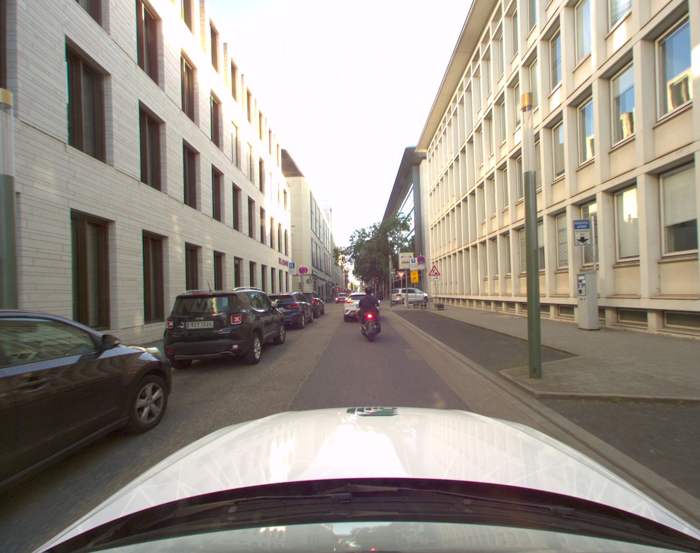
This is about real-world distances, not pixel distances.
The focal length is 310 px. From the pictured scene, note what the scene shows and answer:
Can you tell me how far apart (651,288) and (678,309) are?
85cm

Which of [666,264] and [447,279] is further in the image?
[447,279]

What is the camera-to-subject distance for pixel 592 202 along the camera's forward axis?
9250 mm

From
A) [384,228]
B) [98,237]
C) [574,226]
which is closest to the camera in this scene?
[574,226]

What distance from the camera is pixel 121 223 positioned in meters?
9.39

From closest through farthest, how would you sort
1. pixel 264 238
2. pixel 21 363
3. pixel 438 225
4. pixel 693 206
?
pixel 21 363
pixel 693 206
pixel 264 238
pixel 438 225

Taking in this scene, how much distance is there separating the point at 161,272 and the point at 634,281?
48.0ft

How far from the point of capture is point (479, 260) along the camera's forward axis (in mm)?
17564

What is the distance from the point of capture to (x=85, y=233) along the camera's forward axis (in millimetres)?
8460

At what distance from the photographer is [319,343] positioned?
9226 millimetres

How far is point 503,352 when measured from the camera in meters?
6.81

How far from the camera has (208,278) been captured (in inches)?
567

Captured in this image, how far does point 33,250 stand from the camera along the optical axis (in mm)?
6883

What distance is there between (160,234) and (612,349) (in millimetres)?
13252

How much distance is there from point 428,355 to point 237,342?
4259 millimetres

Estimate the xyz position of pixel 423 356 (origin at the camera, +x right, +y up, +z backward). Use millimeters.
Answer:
(1753, -1854, -7097)

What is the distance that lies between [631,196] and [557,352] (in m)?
4.95

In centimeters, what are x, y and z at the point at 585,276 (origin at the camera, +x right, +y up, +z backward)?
(662, 0, -829)

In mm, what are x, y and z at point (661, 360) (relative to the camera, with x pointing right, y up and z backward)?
(5405, -1426, -4982)

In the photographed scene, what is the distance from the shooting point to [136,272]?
9.86 meters

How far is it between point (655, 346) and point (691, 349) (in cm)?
51

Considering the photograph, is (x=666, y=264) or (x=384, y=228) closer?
(x=666, y=264)
